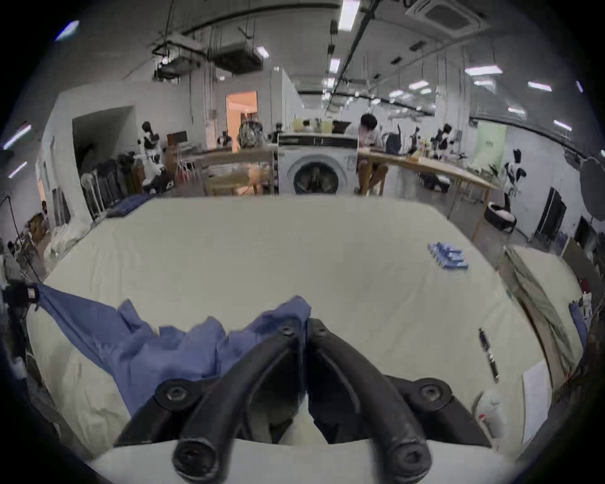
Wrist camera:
camera range to the point at 203,267 - 435 mm
the point at 277,288 or the point at 186,171 farther away - the point at 186,171
straight-line distance the point at 239,284 to the point at 186,171 - 4638 mm
